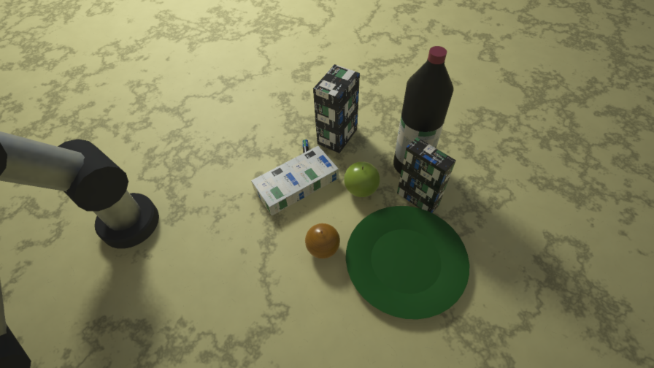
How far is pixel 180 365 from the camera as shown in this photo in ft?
2.245

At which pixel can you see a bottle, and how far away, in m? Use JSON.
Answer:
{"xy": [424, 104], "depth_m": 0.722}

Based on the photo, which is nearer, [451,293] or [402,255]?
[451,293]

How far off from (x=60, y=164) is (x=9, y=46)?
957 millimetres

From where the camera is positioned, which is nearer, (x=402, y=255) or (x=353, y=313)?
(x=353, y=313)

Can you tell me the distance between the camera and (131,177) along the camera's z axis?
0.931 meters

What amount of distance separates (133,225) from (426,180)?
0.608 meters

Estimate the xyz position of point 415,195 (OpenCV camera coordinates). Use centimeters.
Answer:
(18.9, 2.4, 83.3)

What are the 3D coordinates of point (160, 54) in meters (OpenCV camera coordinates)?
(-0.515, -0.400, 1.207)

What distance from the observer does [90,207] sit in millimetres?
689

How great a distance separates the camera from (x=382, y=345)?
27.31 inches

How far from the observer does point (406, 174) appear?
0.808 metres

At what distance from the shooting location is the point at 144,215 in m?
0.826

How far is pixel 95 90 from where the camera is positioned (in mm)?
1116

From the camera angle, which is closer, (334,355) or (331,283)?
(334,355)

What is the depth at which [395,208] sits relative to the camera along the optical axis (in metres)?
0.840

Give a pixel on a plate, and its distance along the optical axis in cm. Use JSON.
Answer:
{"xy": [407, 262], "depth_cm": 77.9}

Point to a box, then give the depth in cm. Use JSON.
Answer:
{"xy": [295, 179], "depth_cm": 86.5}

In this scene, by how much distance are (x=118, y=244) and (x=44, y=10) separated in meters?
1.089

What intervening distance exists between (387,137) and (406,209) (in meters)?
0.221
